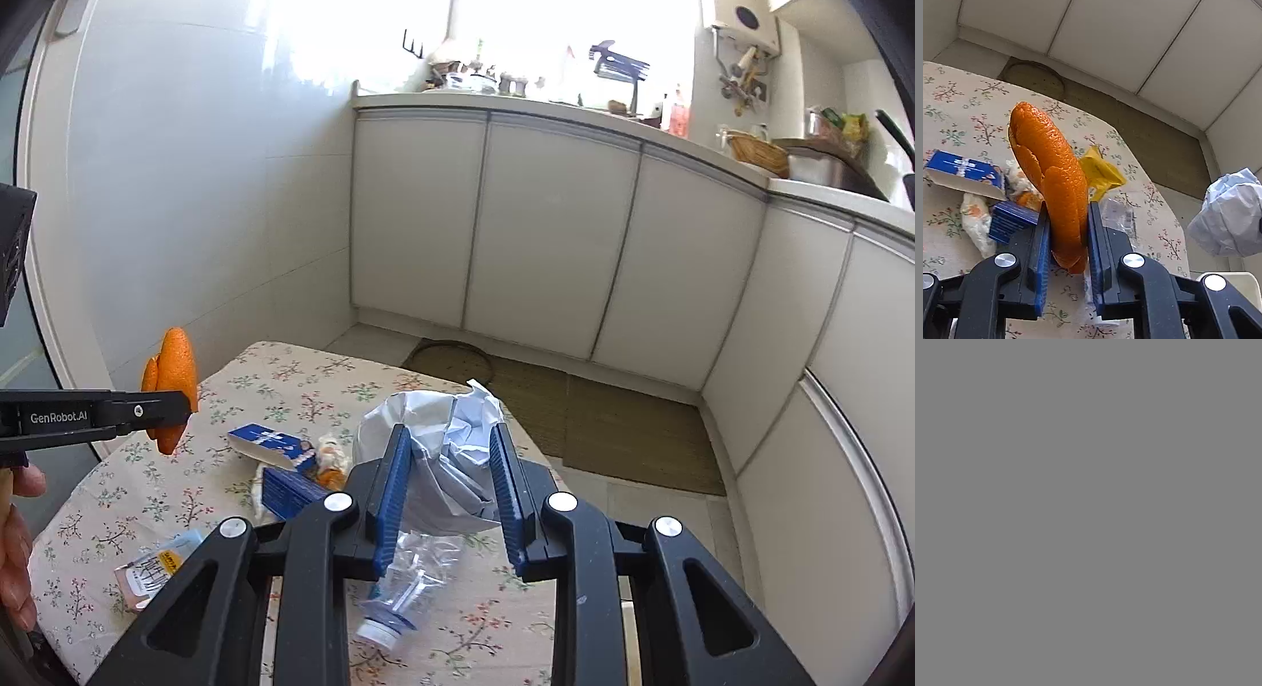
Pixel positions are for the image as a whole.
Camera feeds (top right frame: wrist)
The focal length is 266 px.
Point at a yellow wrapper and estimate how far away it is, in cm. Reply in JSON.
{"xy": [1099, 176], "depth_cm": 39.3}
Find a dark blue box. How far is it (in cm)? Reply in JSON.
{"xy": [1009, 219], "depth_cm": 26.1}
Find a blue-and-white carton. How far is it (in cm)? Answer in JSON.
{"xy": [966, 174], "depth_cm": 29.9}
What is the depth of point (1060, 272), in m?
0.309
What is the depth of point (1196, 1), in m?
0.765
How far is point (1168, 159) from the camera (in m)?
1.028
